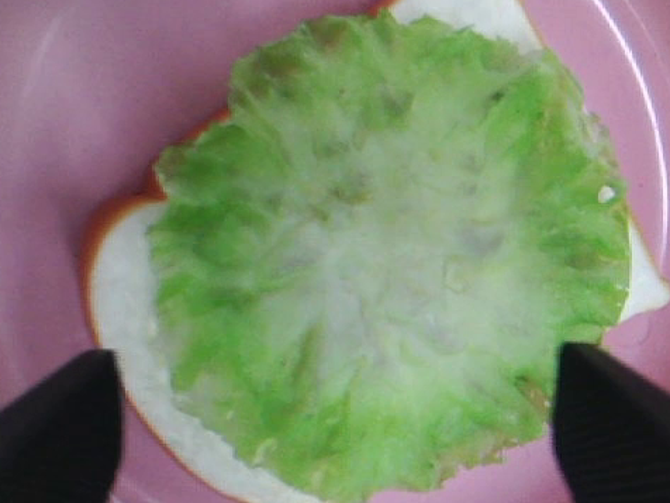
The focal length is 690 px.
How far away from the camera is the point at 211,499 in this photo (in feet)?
0.594

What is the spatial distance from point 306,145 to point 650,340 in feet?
0.404

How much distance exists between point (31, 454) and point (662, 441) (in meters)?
0.079

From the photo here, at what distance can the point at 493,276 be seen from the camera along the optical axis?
0.562 feet

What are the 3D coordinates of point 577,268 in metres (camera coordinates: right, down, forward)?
(0.061, 0.004, 0.175)

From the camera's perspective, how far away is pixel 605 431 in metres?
0.104

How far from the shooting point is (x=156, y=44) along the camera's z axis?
15.9cm

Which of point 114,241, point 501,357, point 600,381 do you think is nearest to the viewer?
point 600,381

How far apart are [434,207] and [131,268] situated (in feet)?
0.230

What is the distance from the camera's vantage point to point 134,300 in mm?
154

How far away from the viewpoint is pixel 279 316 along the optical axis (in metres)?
0.159

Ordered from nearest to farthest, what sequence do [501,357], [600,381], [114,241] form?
[600,381], [114,241], [501,357]

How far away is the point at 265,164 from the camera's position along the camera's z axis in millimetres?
150

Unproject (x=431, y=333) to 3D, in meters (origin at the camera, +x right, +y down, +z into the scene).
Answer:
(0.023, 0.020, 0.170)

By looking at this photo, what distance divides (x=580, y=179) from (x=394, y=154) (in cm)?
4.7

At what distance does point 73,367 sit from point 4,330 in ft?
0.185

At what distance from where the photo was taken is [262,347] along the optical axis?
159 mm

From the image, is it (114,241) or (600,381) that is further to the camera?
(114,241)

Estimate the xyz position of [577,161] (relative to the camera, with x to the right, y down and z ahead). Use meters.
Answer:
(0.058, -0.022, 0.166)

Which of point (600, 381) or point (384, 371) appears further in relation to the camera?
point (384, 371)

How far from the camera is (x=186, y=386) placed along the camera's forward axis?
15.7cm

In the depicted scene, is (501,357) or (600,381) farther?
(501,357)

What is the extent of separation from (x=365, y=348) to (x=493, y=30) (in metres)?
0.081
